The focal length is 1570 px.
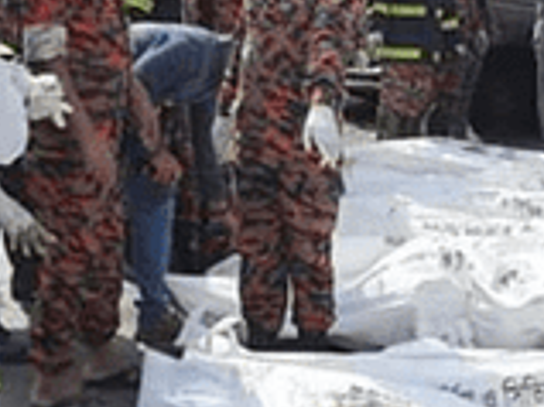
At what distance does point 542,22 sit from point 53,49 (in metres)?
6.35

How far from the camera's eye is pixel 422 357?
4.80 metres

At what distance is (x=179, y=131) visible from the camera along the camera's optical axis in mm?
6254

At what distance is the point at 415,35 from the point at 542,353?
4158 mm

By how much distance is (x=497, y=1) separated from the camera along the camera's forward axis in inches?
438

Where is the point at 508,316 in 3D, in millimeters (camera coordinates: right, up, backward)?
(830, -397, -5454)

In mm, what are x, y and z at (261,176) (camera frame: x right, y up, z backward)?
(-32, 96, -5575)

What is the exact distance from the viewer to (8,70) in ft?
11.3

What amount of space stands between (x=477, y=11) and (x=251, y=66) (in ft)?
15.3

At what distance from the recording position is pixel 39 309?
16.8 ft

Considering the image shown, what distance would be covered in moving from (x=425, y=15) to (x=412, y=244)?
2927 mm

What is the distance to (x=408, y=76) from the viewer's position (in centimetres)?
890

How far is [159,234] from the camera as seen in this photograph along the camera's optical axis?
5742 millimetres

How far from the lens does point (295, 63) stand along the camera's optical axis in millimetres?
5491

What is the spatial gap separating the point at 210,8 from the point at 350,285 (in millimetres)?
1731

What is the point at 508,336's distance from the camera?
213 inches

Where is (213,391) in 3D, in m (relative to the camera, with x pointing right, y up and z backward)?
(-0.16, -0.53, -4.42)
